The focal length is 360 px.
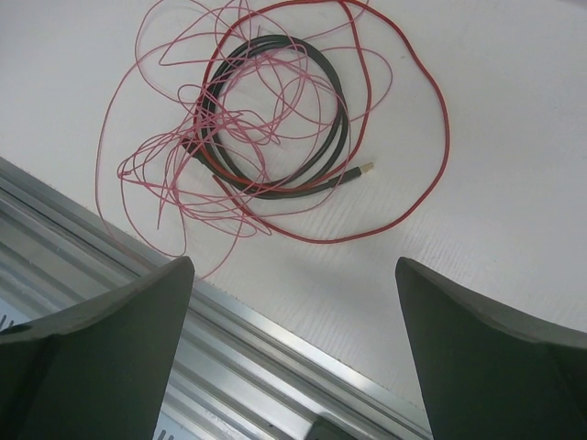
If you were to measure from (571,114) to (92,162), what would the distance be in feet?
1.408

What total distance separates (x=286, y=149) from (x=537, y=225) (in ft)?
0.698

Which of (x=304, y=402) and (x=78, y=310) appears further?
(x=304, y=402)

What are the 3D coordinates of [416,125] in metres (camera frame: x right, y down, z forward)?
(0.102, -0.083, 0.298)

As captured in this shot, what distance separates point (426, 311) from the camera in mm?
113

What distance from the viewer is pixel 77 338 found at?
7.3cm

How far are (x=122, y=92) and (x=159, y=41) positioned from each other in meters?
0.061

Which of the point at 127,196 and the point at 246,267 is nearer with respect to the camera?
the point at 246,267

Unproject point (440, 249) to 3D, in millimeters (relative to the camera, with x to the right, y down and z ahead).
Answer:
(119, 20, 291)

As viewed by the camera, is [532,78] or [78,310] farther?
[532,78]

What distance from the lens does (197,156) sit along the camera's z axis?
33.1 cm

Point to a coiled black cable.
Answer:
[344,128]

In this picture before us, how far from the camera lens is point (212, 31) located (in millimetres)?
336

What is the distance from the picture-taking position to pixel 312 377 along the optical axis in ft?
1.013

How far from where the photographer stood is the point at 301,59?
1.043ft

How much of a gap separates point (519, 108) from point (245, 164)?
23.2 centimetres

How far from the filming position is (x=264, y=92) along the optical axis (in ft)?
1.062

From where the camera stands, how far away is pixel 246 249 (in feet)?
1.061

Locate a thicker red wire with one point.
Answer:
(440, 128)
